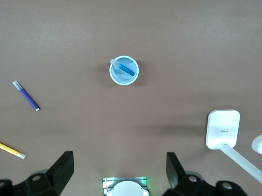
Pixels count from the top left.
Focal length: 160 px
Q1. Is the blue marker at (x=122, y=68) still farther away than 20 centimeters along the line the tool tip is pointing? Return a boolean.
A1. true

